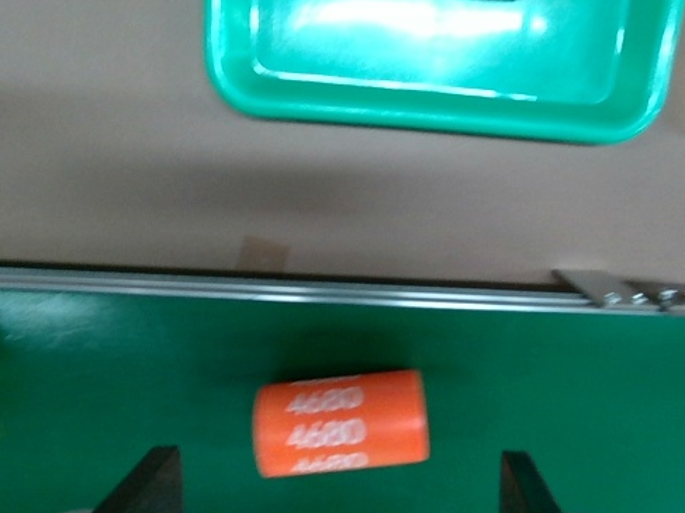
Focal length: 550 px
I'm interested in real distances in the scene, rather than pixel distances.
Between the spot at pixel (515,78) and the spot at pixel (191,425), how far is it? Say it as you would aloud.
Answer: Eleven inches.
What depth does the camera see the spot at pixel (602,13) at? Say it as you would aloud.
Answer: Twelve inches.
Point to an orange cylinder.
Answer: (341,420)
